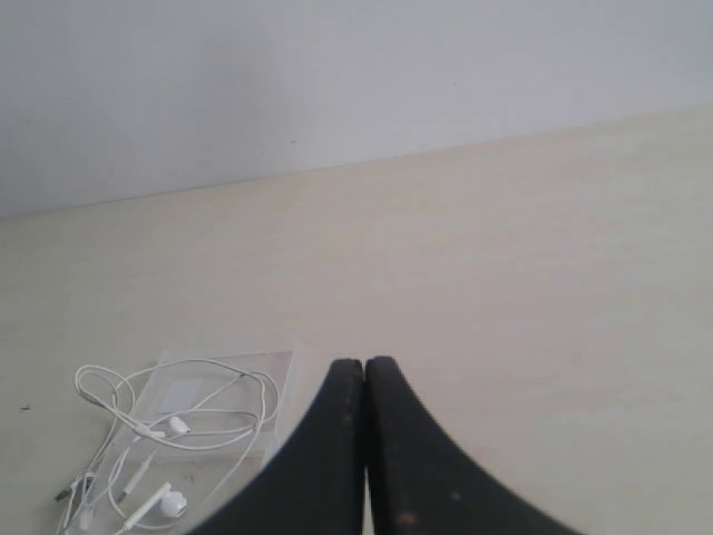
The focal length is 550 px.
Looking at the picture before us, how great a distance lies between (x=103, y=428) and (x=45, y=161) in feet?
1.57

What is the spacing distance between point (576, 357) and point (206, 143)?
0.53 meters

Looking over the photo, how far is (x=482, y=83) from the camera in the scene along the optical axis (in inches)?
25.88

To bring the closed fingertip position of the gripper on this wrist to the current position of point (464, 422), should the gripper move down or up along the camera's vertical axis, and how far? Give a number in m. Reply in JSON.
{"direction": "down", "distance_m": 0.075}

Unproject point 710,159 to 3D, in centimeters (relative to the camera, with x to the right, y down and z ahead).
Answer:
(36.0, -8.7, 56.0)

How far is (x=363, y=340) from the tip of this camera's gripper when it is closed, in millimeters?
304

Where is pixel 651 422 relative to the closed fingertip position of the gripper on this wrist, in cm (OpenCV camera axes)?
(16.9, 6.8, 19.8)

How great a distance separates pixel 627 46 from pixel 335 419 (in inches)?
26.59

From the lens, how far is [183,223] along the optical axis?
663mm

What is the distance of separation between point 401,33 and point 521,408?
1.471 ft

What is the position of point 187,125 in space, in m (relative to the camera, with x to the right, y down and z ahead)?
(-0.211, -0.153, 0.700)

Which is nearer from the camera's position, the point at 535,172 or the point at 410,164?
the point at 535,172

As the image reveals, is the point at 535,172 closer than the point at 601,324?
No

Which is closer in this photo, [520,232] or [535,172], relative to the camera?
[520,232]

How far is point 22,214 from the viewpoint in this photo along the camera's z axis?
784 mm

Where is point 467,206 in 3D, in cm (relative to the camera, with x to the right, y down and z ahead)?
(11.7, -4.0, 56.7)

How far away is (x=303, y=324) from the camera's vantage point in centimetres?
45.2

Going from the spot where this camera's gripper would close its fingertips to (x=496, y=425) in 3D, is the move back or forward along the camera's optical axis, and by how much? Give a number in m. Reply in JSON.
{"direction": "forward", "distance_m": 0.214}

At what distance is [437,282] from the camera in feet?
1.53

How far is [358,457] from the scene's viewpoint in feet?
0.29

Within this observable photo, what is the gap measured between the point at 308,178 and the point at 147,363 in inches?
13.26

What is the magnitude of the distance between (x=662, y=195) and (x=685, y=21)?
0.24 metres

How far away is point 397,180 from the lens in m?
0.66

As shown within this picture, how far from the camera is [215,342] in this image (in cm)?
45.3

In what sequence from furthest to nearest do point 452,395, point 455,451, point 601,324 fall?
point 601,324 > point 452,395 > point 455,451

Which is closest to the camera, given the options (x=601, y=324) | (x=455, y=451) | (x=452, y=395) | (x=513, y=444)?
(x=455, y=451)

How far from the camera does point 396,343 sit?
41.1 cm
